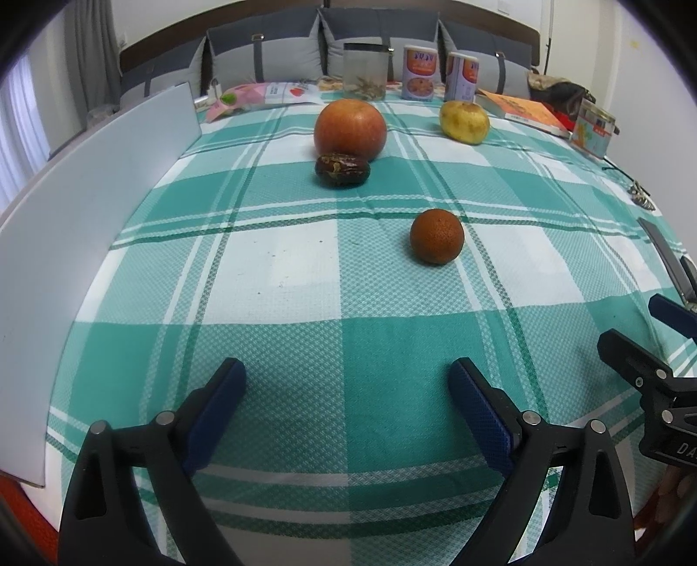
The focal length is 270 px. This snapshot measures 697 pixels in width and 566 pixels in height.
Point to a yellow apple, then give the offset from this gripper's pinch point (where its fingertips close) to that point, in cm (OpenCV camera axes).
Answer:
(463, 121), offset (14.1, -23.3, 12.2)

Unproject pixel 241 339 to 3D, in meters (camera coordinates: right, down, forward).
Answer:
(-0.051, 0.026, 0.125)

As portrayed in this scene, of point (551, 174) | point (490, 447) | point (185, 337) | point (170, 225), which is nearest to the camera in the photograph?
point (490, 447)

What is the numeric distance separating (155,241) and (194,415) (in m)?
0.17

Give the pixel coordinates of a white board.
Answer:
(87, 209)

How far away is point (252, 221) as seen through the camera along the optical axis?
0.18m

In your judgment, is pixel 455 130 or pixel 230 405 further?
pixel 455 130

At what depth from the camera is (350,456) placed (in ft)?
0.30

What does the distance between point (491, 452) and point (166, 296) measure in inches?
7.22

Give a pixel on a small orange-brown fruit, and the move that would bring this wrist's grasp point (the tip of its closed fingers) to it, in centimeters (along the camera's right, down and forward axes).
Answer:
(437, 235), offset (4.9, -6.2, 0.4)

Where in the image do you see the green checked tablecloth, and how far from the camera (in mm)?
[270, 283], 146 mm

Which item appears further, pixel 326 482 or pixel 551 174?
pixel 551 174

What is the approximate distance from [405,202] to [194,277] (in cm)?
15.6

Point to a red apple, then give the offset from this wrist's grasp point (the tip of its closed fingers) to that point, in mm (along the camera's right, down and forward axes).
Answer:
[350, 129], offset (5, -168, 69)

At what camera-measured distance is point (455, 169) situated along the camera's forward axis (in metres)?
0.23

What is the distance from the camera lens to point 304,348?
0.12m

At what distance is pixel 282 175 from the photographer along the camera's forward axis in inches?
8.76

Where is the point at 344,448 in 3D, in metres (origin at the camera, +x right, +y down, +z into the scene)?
(0.000, 0.063, 0.093)

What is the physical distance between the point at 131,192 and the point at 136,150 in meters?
0.05

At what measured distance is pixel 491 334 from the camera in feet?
0.40

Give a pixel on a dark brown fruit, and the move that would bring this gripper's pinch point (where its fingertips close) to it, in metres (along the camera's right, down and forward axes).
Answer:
[342,169], offset (-0.001, -0.124, 0.058)

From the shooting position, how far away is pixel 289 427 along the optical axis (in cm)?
9.8

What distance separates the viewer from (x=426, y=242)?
13.9 cm
